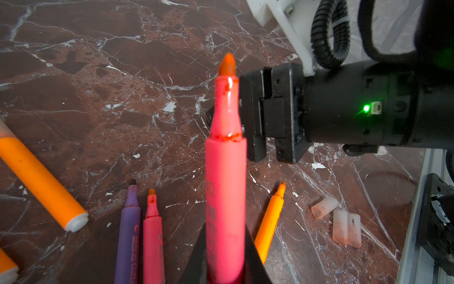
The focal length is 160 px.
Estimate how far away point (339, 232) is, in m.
0.197
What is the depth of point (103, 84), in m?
0.207
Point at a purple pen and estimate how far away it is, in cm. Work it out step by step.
Pixel: (128, 233)
Opposite edges: (119, 231), (139, 233)
Size in the image = √((139 − 119)² + (233 − 231)²) = 20 px
Actual size ≈ 1.6 cm
Depth = focal length × actual size ÷ size in the image = 160 × 1.6 ÷ 20 = 12.8 cm
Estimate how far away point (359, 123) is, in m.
0.104
